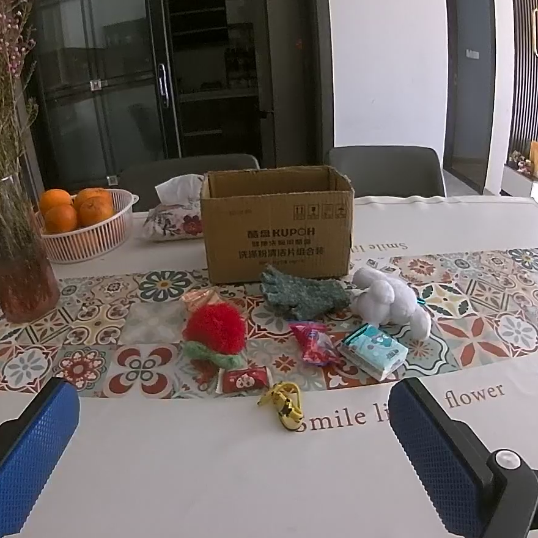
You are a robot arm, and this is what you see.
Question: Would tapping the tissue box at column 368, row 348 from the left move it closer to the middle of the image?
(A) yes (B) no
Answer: (B) no

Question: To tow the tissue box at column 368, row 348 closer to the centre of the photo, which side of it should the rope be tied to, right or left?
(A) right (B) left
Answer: (B) left

